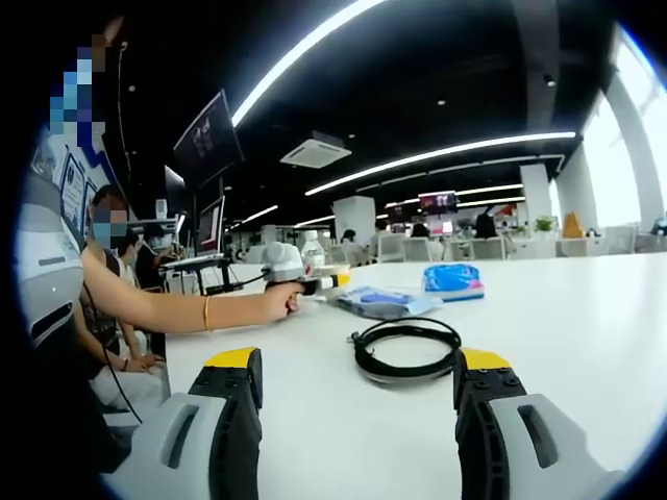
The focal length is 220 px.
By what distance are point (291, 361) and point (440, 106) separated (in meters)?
3.48

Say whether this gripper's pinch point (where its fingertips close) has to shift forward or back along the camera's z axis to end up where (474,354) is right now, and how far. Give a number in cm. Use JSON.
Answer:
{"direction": "back", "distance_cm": 4.3}

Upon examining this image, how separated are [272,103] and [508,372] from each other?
3.22 m

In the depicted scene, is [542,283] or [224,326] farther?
[542,283]

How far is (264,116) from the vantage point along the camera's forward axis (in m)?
2.53

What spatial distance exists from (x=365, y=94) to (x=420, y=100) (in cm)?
77.5

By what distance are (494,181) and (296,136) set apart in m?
4.84

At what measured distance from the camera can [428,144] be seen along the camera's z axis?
3.81m

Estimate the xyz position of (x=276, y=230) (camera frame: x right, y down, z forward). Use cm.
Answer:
(-194.1, -56.1, 531.2)

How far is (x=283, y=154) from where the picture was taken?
385.7 cm

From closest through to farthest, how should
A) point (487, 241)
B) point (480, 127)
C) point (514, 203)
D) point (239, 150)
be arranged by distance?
point (239, 150) → point (487, 241) → point (480, 127) → point (514, 203)

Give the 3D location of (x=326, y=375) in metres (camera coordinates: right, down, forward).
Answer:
(-0.029, 0.130, 0.209)

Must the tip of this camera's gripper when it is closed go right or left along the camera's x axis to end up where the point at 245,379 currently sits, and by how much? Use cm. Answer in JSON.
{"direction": "left", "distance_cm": 5.7}

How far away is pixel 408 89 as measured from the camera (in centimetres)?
219.7

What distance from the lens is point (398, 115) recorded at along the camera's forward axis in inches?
112.11

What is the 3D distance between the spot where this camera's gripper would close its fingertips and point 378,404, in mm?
78

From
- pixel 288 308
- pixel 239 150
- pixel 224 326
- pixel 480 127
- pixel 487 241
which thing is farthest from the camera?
pixel 480 127

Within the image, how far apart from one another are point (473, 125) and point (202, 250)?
4.08 m

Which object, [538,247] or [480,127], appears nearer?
[538,247]

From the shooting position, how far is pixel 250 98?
183.7 cm

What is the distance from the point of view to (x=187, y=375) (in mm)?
178

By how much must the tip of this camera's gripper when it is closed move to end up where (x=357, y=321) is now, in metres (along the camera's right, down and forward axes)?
(-0.005, 0.065, 0.250)

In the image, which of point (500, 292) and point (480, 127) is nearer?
point (500, 292)

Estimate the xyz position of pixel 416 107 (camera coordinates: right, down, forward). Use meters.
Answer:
(0.897, -2.104, 2.624)

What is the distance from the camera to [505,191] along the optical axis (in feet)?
15.11

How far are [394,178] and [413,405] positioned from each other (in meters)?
5.69

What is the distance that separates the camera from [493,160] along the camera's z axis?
4204 mm
